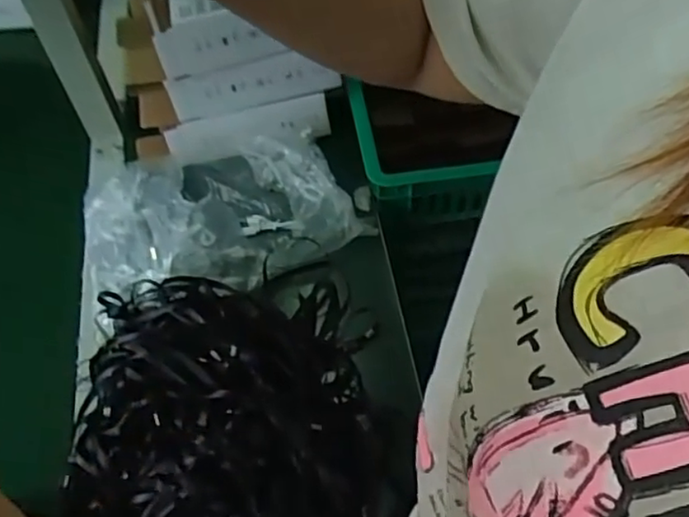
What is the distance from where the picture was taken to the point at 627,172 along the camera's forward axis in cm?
18.7

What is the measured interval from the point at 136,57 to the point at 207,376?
0.38 meters

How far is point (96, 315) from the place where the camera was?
66.0cm

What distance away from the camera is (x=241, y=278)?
70.5 centimetres

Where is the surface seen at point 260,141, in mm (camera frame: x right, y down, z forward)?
(-99, -139, 770)

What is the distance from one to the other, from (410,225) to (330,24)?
47.0 centimetres

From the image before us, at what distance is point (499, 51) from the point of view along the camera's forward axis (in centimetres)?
30.4

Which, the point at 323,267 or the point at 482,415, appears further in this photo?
the point at 323,267

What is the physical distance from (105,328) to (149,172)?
19.1 centimetres

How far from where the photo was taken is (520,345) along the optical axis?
20.9cm

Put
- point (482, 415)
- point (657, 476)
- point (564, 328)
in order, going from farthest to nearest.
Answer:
1. point (482, 415)
2. point (564, 328)
3. point (657, 476)

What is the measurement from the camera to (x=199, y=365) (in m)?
0.59

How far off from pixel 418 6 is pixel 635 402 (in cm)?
25.4

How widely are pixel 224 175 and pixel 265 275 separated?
0.15 m

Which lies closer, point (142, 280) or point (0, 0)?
point (142, 280)

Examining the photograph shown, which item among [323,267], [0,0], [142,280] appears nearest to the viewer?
[142,280]

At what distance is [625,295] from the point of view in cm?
18.7

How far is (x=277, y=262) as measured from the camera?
70.7cm

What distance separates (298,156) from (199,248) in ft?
0.53

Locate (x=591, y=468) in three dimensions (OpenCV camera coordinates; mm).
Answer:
(70, 60, 186)

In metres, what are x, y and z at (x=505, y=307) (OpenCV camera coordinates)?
(0.055, 0.017, 0.222)

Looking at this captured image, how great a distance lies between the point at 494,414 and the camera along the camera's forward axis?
0.699ft

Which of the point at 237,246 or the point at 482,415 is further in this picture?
the point at 237,246
